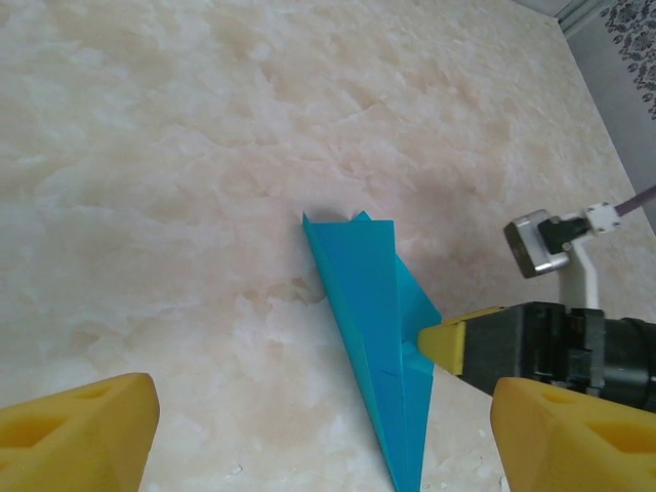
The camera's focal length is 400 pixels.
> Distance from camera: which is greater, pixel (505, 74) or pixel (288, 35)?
Pixel (505, 74)
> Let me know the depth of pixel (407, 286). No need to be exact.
12 inches
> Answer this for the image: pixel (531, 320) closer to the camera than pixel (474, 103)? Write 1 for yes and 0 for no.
1
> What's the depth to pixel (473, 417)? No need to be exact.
12 inches
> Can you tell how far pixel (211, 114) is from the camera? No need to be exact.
12 inches
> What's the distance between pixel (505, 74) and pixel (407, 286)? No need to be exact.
16 inches
